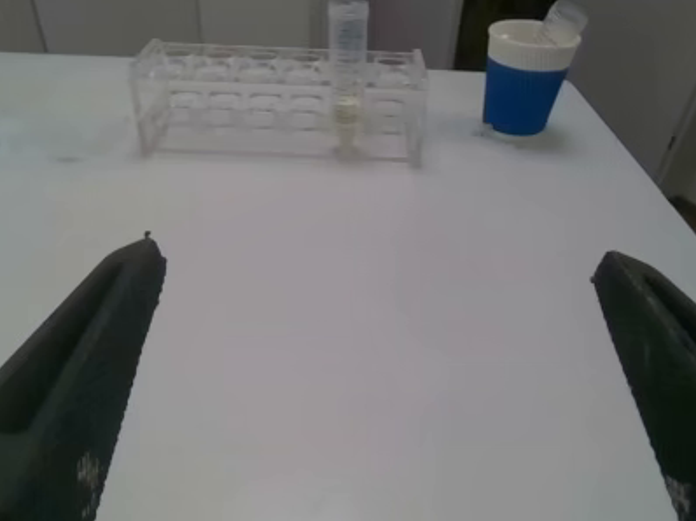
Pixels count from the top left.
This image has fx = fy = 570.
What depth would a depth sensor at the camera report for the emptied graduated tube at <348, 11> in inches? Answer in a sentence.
The photo places the emptied graduated tube at <348, 11> at a depth of 16.7 inches.
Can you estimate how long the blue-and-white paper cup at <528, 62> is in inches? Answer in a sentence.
The true length of the blue-and-white paper cup at <528, 62>, not its pixel size, is 3.8 inches.
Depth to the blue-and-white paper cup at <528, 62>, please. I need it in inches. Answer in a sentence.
The distance from the camera to the blue-and-white paper cup at <528, 62> comes out to 18.6 inches.
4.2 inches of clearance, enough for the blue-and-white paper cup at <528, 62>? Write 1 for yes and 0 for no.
1
